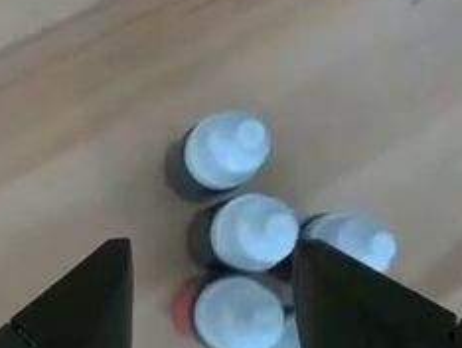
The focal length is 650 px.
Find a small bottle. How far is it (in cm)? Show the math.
Pixel: (228, 307)
Endpoints: (209, 347), (253, 277)
Span in pixels = √((253 − 209)² + (347 − 277)²) = 83 px
True span ≈ 1.8 cm
Distance = focal length × true span / span in pixels = 650 × 1.8 / 83 = 14.1 cm
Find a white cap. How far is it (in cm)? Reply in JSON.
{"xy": [228, 141], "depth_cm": 13.9}
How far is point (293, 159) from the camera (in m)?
0.19
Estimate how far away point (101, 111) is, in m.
0.18
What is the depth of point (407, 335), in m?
0.07
